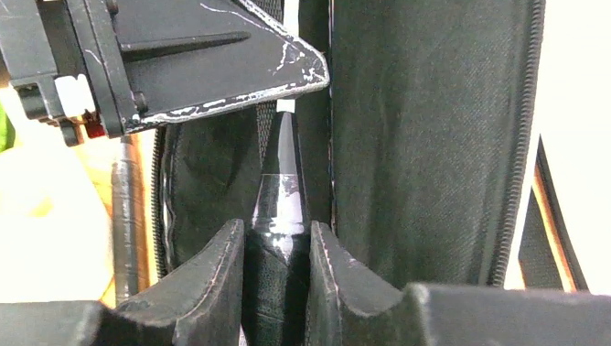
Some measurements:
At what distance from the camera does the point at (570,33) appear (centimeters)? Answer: The camera is 25.8 centimeters from the point at (570,33).
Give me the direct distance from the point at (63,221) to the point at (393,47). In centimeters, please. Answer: Around 26.3 centimeters.
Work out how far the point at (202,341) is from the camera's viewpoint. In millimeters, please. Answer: About 60 millimeters from the camera.
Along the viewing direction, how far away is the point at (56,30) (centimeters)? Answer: Approximately 10.2 centimeters.
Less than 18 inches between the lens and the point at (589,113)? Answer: Yes
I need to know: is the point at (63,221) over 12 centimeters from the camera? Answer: Yes
